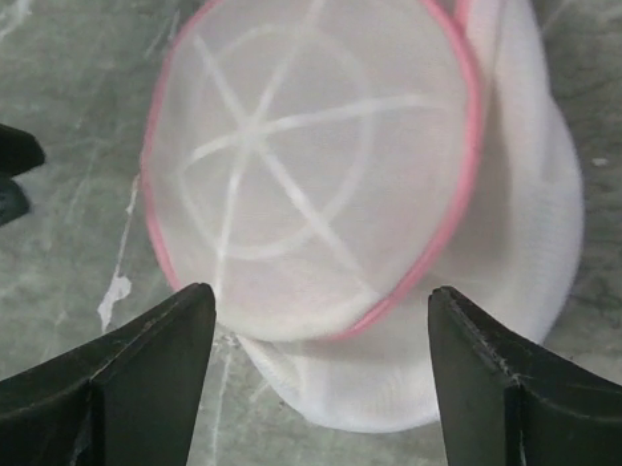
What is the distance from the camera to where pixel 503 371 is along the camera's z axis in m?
0.086

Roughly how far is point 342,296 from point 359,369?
1.38 inches

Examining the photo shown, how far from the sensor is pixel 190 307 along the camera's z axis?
0.426 ft

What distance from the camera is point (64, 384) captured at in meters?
0.084

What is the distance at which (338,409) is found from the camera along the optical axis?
21.5 cm

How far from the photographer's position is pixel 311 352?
21.4cm

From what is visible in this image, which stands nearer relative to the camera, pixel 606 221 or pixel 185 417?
pixel 185 417

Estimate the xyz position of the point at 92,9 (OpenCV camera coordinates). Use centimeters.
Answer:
(-11.9, -12.2, 31.8)

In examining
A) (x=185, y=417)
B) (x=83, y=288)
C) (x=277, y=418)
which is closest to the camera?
(x=185, y=417)

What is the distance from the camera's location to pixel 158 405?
10.8 cm

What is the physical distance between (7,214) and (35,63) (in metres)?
0.182

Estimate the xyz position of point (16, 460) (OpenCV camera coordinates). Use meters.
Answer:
(-0.031, 0.024, 0.062)

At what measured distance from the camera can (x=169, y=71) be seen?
0.836ft

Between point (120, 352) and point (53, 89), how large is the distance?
278 millimetres

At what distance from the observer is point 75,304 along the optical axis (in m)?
0.326

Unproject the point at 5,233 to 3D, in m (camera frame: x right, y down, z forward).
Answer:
(-0.180, 0.000, 0.349)

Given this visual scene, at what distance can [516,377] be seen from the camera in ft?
0.272

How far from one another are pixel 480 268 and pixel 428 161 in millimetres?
40

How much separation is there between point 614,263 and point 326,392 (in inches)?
4.63

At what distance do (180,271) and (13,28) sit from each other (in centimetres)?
20.8

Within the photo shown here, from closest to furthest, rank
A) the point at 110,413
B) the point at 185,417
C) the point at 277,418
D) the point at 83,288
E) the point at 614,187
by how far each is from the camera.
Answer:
the point at 110,413 → the point at 185,417 → the point at 614,187 → the point at 277,418 → the point at 83,288

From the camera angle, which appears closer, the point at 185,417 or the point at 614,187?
the point at 185,417

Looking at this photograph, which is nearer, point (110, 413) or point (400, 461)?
point (110, 413)
